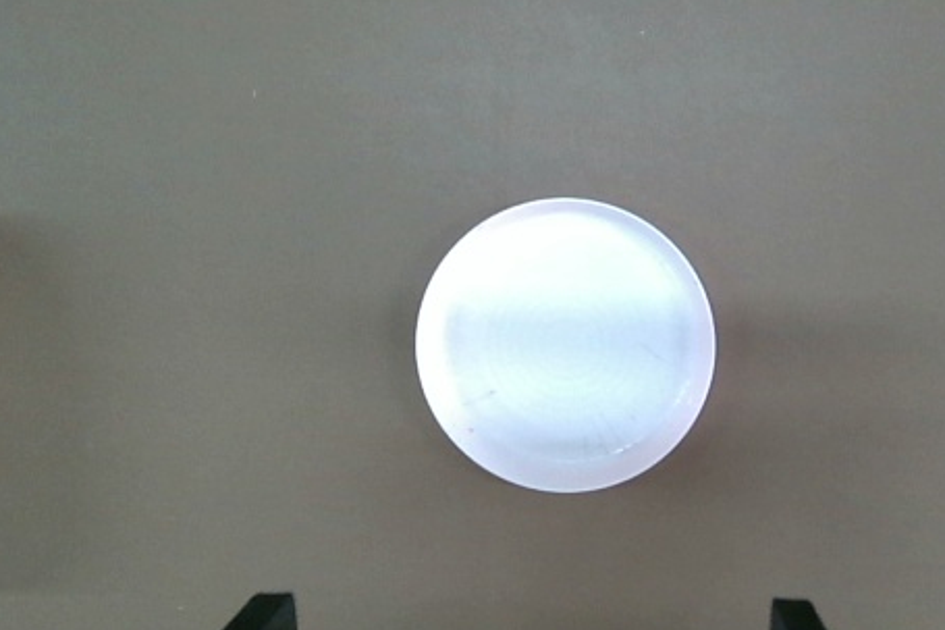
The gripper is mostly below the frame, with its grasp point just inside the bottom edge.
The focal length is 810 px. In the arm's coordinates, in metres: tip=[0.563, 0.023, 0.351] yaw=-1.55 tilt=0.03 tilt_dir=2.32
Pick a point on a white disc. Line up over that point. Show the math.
White disc: at (563, 337)
Where the gripper would land: (585, 344)
Gap right in the picture ~ -0.013 m
Gap up in the picture ~ 0.004 m
Picture right, in the arm's axes = (cos(yaw), sin(yaw)) = (cos(-1.55), sin(-1.55)) = (0.021, -1.000)
Picture up, in the arm's axes = (-sin(yaw), cos(yaw)) = (1.000, 0.021)
Move = gap right * picture right + gap up * picture up = -0.013 * (0.021, -1.000) + 0.004 * (1.000, 0.021) = (0.004, 0.013) m
Goal = tip + move = (0.563, 0.023) + (0.004, 0.013) = (0.567, 0.036) m
Length of the move = sqrt(0.004**2 + 0.013**2) = 0.014 m
Already lined up (within 0.02 m)? 0.014 < 0.02, so yes
